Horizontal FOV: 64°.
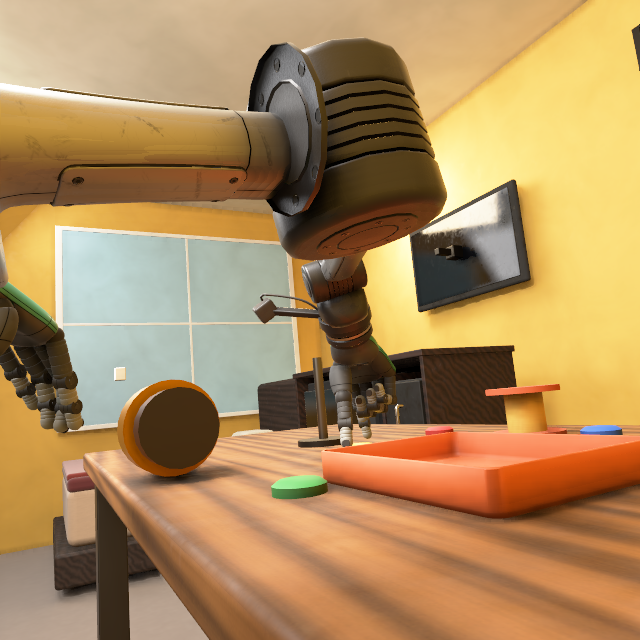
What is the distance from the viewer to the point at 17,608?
2.499m

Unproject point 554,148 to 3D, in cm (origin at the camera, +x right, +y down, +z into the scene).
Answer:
(123.4, -90.3, 270.5)

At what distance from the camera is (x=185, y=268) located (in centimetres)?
448.5

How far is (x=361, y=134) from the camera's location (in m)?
0.241

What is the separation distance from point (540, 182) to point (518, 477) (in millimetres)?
2831

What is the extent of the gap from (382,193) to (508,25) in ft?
9.804

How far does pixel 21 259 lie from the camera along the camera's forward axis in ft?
12.994

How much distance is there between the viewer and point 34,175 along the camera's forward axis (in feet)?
0.597

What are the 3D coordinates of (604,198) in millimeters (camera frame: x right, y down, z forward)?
(1364, -582, 2463)

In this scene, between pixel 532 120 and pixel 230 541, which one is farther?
pixel 532 120

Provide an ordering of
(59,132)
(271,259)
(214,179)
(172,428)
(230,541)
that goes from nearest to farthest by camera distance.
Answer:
(59,132) → (214,179) → (230,541) → (172,428) → (271,259)

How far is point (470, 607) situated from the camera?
0.602ft

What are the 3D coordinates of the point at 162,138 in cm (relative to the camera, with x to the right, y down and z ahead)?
(-6.3, -7.2, 20.5)

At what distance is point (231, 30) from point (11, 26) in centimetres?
100.7

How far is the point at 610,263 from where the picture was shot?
8.000ft

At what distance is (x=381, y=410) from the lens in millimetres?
694

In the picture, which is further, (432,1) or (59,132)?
(432,1)

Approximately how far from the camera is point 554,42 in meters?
2.701

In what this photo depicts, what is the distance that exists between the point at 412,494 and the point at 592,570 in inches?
6.25

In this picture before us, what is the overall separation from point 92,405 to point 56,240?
1325 mm

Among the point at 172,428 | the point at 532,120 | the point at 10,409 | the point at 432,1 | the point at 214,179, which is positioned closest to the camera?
the point at 214,179

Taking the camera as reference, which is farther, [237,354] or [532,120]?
[237,354]

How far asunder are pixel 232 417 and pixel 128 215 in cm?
195.7
